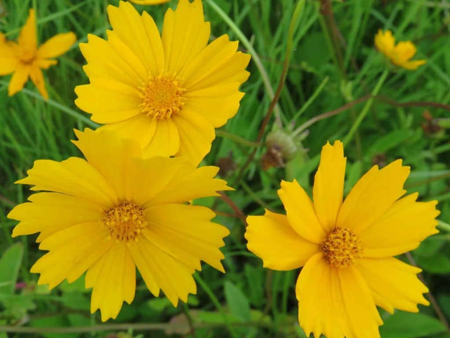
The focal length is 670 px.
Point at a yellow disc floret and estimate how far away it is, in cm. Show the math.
Pixel: (162, 97)
Endpoints: (139, 108), (182, 87)
Size in the image = √((182 - 139)² + (108 - 87)²) = 48 px
Physical size ≈ 1.3 cm
Depth = focal length × physical size / size in the image = 670 × 1.3 / 48 = 18.1 cm
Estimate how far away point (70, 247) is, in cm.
16.5
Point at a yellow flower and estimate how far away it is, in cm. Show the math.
Pixel: (121, 221)
Endpoints: (13, 208), (222, 239)
Size in the image = √((222 - 13)² + (239 - 208)²) = 211 px
Physical size ≈ 5.2 cm
Depth = focal length × physical size / size in the image = 670 × 5.2 / 211 = 16.5 cm
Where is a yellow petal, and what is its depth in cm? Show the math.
Pixel: (71, 181)
Endpoints: (29, 170), (114, 193)
Size in the image = √((114 - 29)² + (193 - 170)²) = 88 px
Physical size ≈ 2.1 cm
Depth = focal length × physical size / size in the image = 670 × 2.1 / 88 = 16.0 cm
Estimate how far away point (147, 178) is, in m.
0.160
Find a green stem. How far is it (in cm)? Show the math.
Pixel: (366, 108)
Endpoints: (345, 144), (388, 70)
Size in the image = √((388 - 345)² + (144 - 70)²) = 86 px
Physical size ≈ 2.7 cm
Depth = focal length × physical size / size in the image = 670 × 2.7 / 86 = 21.0 cm
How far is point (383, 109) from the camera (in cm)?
26.8
